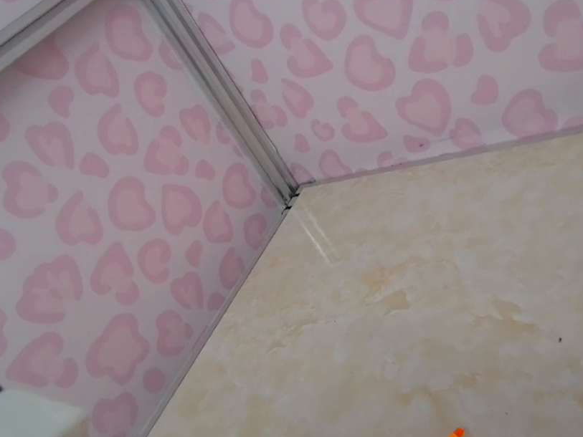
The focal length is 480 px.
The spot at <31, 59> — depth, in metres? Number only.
0.604
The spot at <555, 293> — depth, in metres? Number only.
0.397
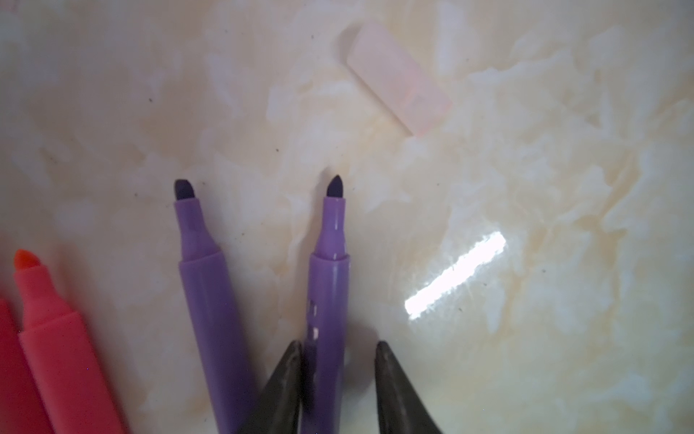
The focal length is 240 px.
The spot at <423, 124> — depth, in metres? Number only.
0.090
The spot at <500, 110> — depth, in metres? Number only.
0.089
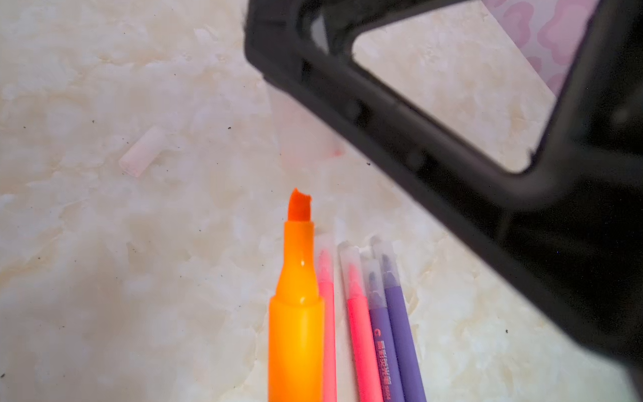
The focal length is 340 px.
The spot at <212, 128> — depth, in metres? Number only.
0.272
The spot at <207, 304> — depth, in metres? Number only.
0.212
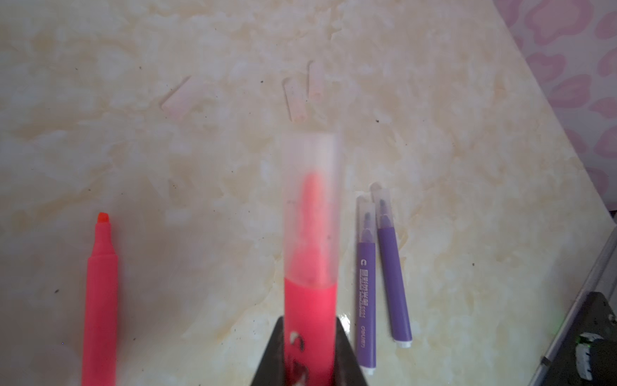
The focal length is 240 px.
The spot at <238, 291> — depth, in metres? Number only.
0.180
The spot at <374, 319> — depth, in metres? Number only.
0.200
